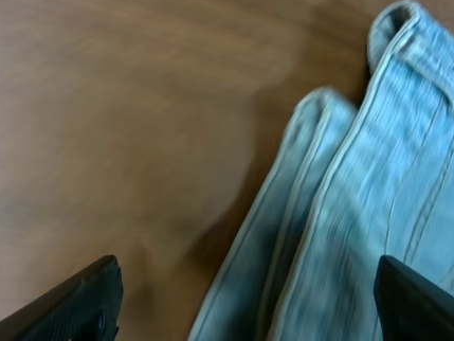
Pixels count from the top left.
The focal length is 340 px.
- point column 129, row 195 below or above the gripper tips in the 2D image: Above.
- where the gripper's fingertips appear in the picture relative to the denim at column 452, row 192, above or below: Below.
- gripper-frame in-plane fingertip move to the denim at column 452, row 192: Right: 0.121 meters, then down: 0.040 meters.
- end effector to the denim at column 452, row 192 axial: 0.103 meters.
